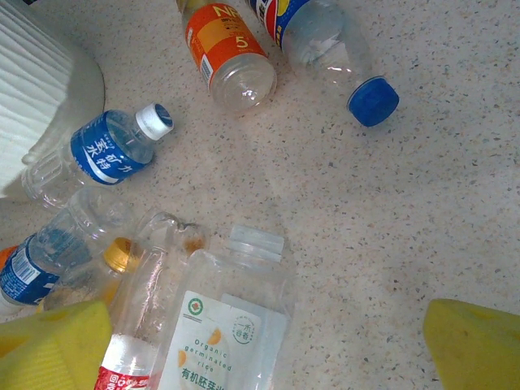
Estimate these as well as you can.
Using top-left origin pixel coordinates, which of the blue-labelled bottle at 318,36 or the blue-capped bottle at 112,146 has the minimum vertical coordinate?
The blue-labelled bottle.
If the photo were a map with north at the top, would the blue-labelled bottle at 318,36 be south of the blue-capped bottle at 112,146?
No.
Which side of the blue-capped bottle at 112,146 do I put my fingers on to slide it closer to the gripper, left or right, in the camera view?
Left.
